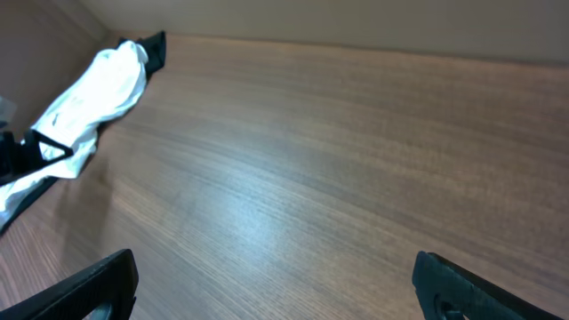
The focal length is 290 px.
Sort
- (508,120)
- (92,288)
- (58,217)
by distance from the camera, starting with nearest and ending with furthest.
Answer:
(92,288)
(508,120)
(58,217)

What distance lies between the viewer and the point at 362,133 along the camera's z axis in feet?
1.196

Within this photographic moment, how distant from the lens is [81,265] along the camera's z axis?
1.445ft

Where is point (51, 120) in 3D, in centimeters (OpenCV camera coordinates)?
(-50.6, -8.5, 62.6)

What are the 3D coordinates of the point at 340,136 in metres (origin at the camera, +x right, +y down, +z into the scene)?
(0.076, -0.029, 0.375)

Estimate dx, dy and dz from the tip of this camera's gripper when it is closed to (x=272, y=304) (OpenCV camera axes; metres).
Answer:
(-0.010, 0.122, 0.215)

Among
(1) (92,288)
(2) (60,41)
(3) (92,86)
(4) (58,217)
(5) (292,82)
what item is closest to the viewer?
(1) (92,288)

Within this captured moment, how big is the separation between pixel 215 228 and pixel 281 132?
0.159m

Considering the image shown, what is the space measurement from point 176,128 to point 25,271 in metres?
0.348

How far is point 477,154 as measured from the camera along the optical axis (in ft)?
0.991

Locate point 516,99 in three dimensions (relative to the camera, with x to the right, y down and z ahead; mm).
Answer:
(257, -66, 313)

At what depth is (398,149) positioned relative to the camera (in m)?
0.337

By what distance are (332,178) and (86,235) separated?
1.347 ft

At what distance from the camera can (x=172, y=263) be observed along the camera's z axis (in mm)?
381

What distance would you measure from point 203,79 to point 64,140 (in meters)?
0.310

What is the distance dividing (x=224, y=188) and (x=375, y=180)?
8.03 inches

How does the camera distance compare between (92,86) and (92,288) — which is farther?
(92,86)

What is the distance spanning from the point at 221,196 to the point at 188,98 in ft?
0.752

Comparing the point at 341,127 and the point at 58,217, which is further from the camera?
the point at 58,217

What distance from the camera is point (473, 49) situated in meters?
0.346

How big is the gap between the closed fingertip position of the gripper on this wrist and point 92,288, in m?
0.053

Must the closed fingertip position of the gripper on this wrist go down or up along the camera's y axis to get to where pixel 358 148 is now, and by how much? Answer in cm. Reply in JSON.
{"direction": "up", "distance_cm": 4.9}

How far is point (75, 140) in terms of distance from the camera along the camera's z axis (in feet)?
1.841

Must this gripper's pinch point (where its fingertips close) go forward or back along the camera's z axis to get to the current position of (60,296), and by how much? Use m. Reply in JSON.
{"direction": "back", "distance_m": 0.032}

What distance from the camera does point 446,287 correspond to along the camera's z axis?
7.8cm

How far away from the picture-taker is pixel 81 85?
0.653 metres

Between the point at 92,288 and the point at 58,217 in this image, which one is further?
the point at 58,217
